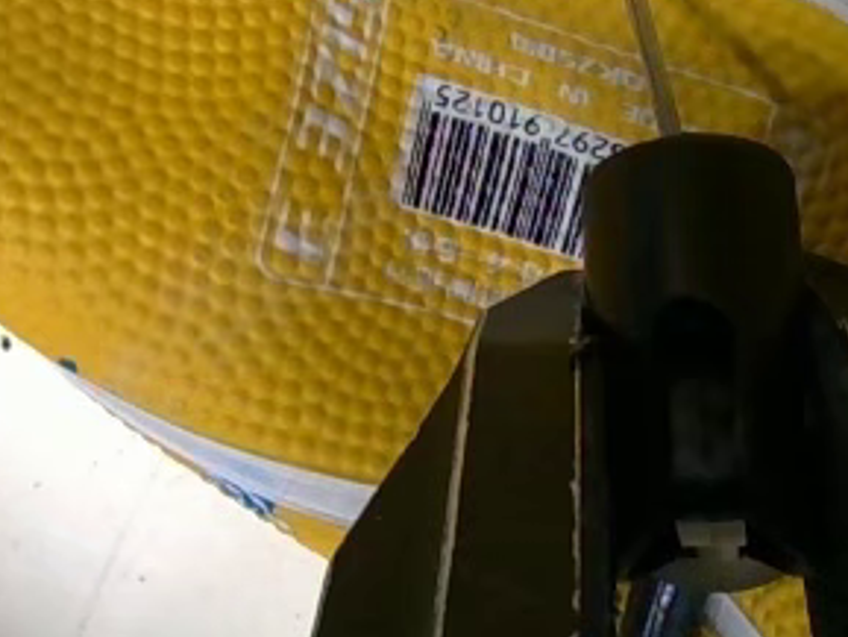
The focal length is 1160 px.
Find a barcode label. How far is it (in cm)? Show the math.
Location: (494, 165)
Endpoints: (482, 231), (522, 105)
Apparent size = sqrt((522 - 482)^2 + (231 - 105)^2) = 132 px
Physical size: about 1.2 cm
Depth = focal length * physical size / apparent size = 1160 * 1.2 / 132 = 10.5 cm
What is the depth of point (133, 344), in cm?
10.3
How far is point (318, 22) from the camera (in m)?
0.107
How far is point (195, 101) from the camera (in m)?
0.105
